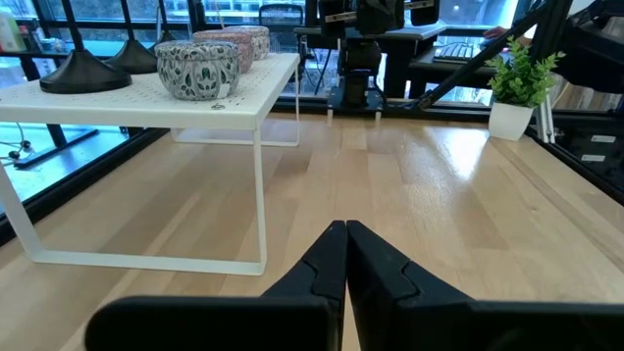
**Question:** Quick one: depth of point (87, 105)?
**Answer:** Maybe 23.6 cm.

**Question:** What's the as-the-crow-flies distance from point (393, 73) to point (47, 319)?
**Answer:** It comes to 104.3 cm.

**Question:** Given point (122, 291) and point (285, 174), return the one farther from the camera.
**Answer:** Point (285, 174) is more distant.

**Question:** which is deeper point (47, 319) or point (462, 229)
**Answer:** Point (462, 229) is further.

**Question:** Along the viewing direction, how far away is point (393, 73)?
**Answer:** 105.5 cm from the camera.

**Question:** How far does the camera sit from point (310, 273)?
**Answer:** I'd say 6.8 cm.

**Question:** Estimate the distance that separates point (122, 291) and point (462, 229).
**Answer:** I get 34.9 cm.

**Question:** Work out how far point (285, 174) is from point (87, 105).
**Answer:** Around 27.3 cm, point to point.

